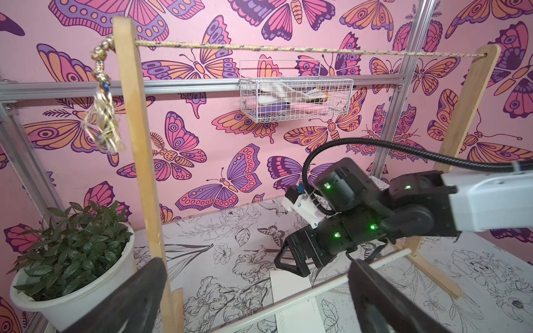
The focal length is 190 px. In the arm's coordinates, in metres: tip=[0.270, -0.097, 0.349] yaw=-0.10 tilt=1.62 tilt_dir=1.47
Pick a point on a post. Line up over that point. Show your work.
Post: at (125, 32)
Going straight down, the gripper lands: below the picture
Offset right in the picture ≈ -0.094 m
Offset up in the picture ≈ 0.089 m
Picture right, in the arm's axes = (cos(yaw), sin(yaw)) = (cos(-0.10), sin(-0.10)) = (0.995, -0.100)
Picture up, in the arm's axes = (-sin(yaw), cos(yaw)) = (0.100, 0.995)
Move = offset right * picture right + offset up * picture up = -0.094 * (0.995, -0.100) + 0.089 * (0.100, 0.995) = (-0.085, 0.098) m
Goal = tip + move = (0.270, -0.097) + (-0.085, 0.098) = (0.185, 0.001) m
Length of the move = sqrt((-0.085)^2 + 0.098^2) = 0.130 m
Already lined up (within 0.02 m)? 0.130 >= 0.02, so no
